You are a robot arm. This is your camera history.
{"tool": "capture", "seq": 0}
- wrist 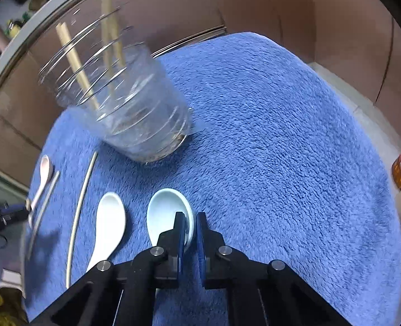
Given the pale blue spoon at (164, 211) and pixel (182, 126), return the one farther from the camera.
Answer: pixel (182, 126)
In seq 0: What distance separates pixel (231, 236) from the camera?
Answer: around 11.4 cm
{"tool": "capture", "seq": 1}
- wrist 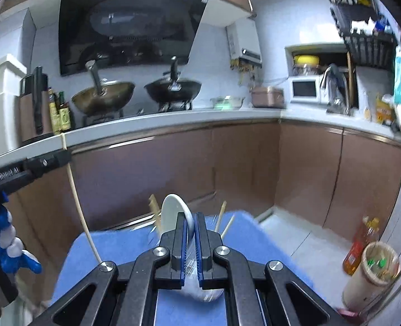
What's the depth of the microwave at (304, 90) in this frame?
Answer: around 125.8 cm
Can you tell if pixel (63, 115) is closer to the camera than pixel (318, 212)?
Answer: yes
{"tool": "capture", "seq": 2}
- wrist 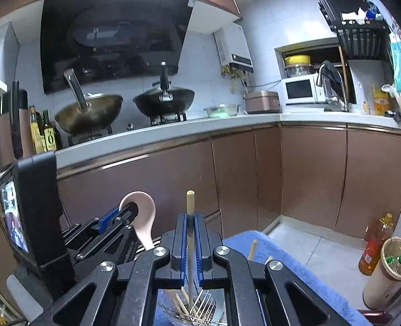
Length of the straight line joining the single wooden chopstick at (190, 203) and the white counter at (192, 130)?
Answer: around 49.0 cm
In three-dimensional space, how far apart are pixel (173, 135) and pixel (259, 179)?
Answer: around 57.4 cm
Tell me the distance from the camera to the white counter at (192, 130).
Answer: around 59.5 cm
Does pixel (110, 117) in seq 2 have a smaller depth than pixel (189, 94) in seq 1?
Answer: yes
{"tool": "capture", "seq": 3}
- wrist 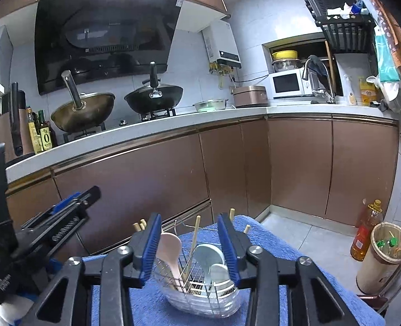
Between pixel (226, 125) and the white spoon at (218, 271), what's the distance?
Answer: around 70.2 cm
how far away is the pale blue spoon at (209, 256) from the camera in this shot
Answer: around 21.5 cm
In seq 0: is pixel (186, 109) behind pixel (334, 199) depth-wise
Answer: yes
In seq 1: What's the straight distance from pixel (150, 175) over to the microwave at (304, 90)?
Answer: around 149.1 cm
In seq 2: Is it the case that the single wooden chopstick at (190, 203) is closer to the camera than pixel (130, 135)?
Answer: yes
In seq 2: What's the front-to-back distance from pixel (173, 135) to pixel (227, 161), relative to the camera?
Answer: around 17.8 cm
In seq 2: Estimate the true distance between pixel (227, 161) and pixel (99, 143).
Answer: around 50.7 cm
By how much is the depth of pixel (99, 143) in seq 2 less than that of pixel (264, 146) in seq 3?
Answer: 64.8 cm
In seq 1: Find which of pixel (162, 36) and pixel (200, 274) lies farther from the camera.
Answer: pixel (162, 36)
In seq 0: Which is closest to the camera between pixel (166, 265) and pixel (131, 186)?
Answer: pixel (166, 265)
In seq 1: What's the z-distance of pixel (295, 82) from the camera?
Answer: around 131.1 cm
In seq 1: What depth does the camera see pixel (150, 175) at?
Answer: around 62.1 cm
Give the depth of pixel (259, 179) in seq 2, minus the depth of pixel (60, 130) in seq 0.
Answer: 58.9 cm
